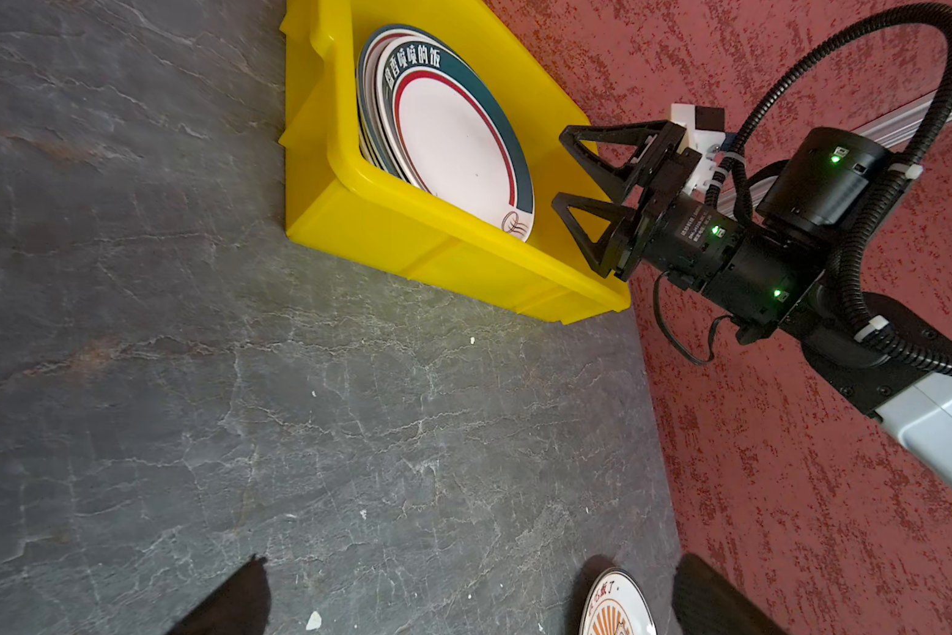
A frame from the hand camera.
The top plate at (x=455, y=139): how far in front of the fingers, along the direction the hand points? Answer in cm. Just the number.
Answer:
36.1
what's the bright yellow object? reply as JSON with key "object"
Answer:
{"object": "plastic bin"}
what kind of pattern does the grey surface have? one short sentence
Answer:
It has a marble-like pattern with pale, irregular veins.
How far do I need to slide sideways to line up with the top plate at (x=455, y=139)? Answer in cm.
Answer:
1.6 left
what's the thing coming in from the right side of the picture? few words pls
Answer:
black robotic arm with a gripper
